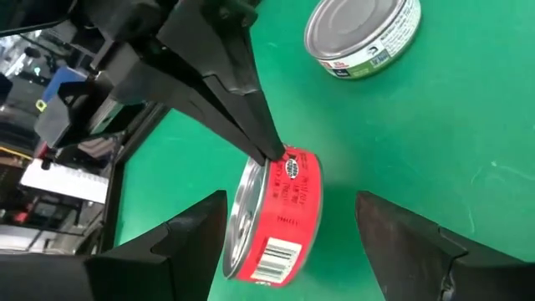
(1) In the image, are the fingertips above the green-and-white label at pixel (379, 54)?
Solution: No
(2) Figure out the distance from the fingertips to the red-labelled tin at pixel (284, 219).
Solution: Approximately 0.02 m
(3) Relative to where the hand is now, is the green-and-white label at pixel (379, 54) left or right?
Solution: Right
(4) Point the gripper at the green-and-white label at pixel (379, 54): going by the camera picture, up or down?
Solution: Up
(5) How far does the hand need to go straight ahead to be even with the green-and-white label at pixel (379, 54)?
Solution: Approximately 0.11 m
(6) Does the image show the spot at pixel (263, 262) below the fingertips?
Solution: Yes
